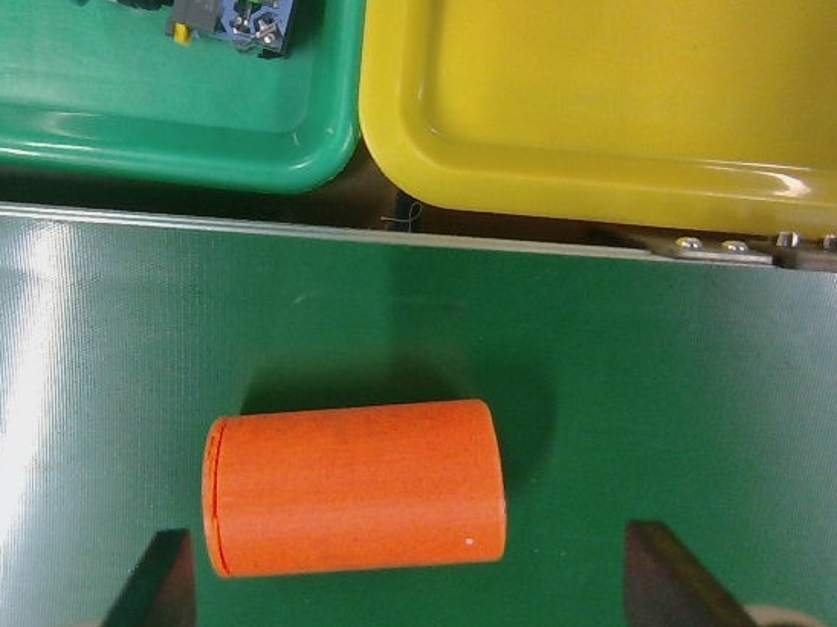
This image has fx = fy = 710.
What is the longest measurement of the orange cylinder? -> around 8.1 cm
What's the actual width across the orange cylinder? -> It measures about 4.4 cm.
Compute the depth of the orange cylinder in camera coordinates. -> The camera is 18.9 cm from the orange cylinder.
